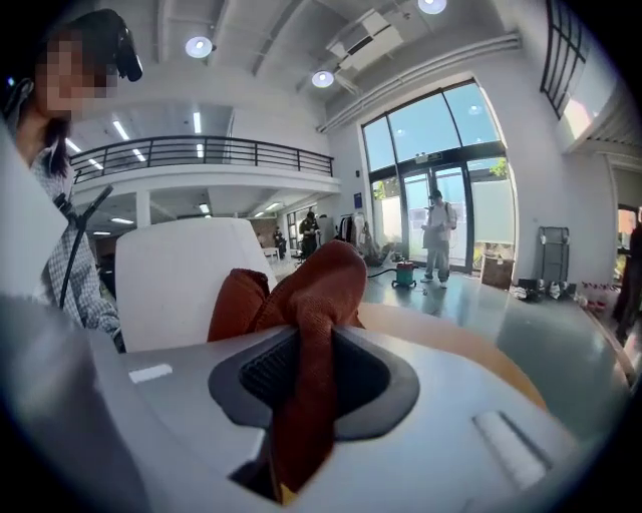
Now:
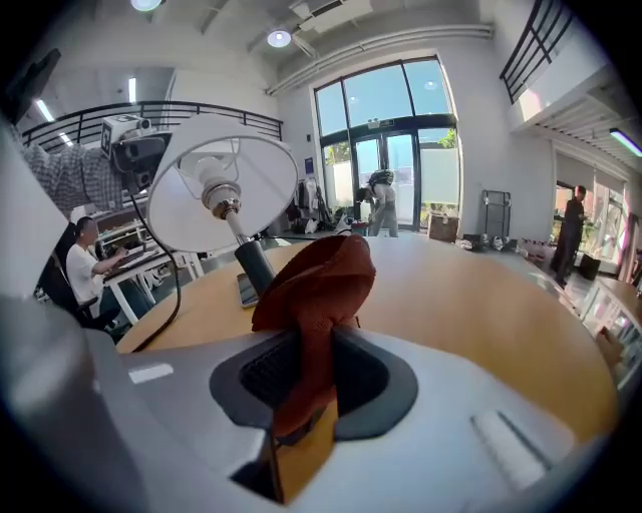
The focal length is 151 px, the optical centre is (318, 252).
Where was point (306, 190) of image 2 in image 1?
[354, 225]
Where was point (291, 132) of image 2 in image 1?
[341, 168]
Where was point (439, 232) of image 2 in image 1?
[493, 277]
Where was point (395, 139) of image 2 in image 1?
[444, 173]
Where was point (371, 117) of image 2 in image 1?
[419, 152]
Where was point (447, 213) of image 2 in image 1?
[502, 255]
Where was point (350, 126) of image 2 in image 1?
[398, 161]
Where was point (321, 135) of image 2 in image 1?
[370, 171]
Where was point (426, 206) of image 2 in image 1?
[480, 246]
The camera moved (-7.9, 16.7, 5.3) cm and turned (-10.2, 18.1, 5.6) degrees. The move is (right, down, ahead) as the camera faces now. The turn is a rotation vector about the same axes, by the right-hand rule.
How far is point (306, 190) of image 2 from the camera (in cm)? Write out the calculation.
Match in image 1: (354, 225)
Lens distortion: small
Corrected for the turn = (354, 225) rotated by (10.2, -18.1, -5.6) degrees = (302, 196)
Parallax in y = 196 - 190 = 6 px, too small to triangulate
Depth ≈ 368.4 cm
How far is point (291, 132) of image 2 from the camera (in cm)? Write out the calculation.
Match in image 1: (341, 168)
Lens distortion: too large to triangulate
Depth ≈ 366.0 cm
